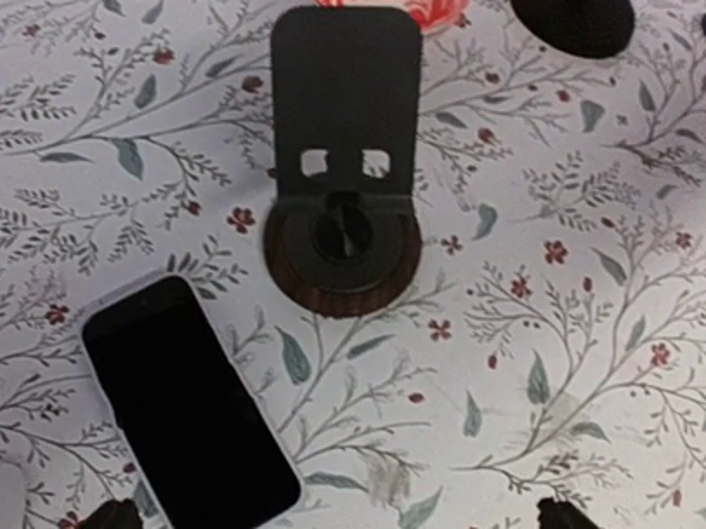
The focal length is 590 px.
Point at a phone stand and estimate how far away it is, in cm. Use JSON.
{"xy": [342, 236], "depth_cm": 34.2}
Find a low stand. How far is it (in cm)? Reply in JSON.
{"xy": [566, 0], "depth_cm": 43.7}
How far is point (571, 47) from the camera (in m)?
0.424
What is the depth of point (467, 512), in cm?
29.2
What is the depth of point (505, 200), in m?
0.371
